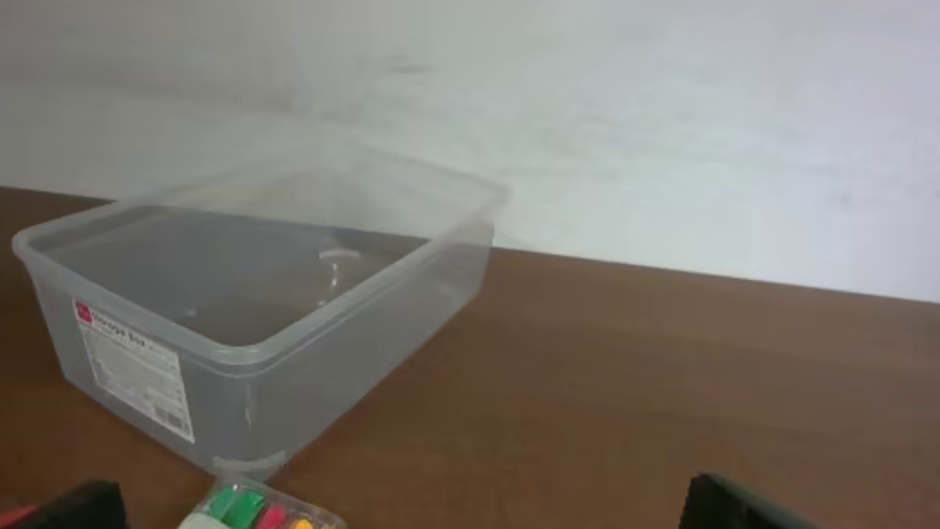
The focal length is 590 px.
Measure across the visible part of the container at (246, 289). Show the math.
True span ≈ 31.8 cm
Edge pixels: (65, 375), (488, 253)
Apparent span = sqrt((488 - 65)^2 + (375 - 253)^2) = 440 px
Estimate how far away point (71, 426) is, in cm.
33.6
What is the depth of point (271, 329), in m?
0.446
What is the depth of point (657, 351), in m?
0.482
